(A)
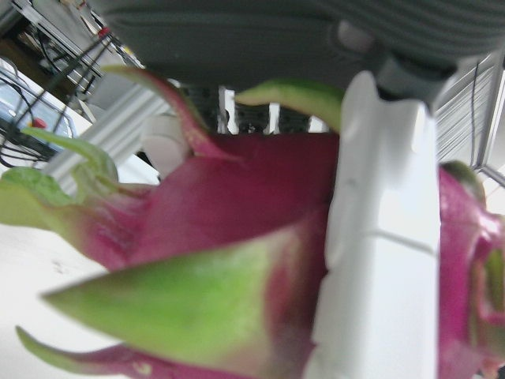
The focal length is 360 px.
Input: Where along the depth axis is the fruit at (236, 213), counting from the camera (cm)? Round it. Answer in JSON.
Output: {"value_cm": 9}
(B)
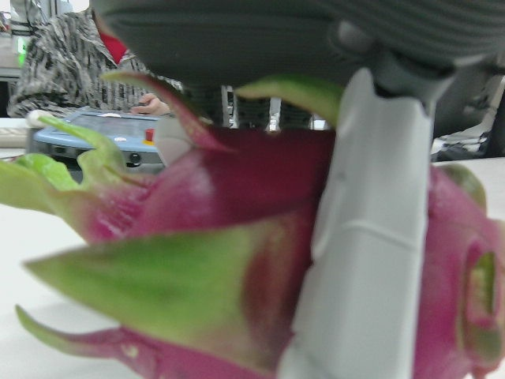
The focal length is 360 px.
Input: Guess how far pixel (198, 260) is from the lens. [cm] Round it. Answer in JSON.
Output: {"value_cm": 8}
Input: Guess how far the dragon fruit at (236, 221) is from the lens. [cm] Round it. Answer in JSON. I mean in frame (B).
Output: {"value_cm": 8}
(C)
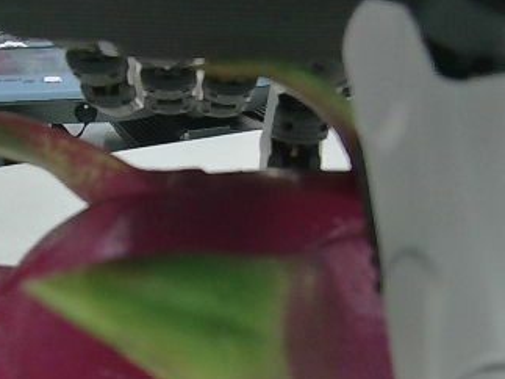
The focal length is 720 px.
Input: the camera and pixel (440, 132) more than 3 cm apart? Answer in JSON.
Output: {"value": true}
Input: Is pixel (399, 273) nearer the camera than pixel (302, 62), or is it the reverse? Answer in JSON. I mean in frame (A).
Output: {"value": "pixel (399, 273)"}
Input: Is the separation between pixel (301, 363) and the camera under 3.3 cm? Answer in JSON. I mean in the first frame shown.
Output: {"value": false}
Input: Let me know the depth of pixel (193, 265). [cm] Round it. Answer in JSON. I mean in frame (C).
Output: {"value_cm": 10}
